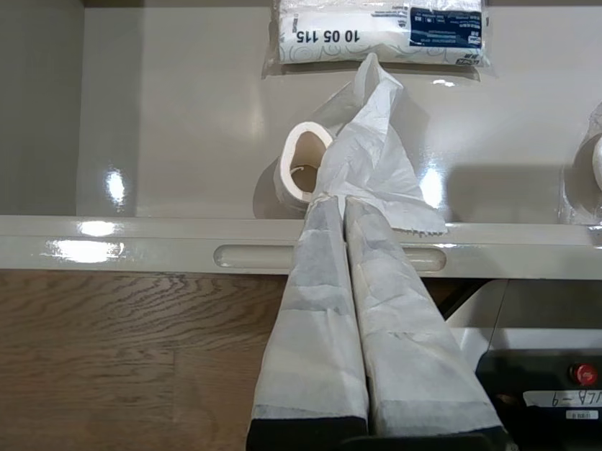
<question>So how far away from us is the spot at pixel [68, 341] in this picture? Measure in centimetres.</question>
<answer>82.4 centimetres</answer>
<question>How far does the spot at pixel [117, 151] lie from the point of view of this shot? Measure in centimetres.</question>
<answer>45.2 centimetres</answer>
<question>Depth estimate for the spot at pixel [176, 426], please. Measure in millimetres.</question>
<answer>806 millimetres</answer>
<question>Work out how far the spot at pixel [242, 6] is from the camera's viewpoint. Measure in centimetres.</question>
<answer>46.4 centimetres</answer>
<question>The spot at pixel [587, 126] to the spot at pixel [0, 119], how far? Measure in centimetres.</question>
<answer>50.8 centimetres</answer>
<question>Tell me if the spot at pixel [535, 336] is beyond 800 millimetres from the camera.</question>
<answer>no</answer>
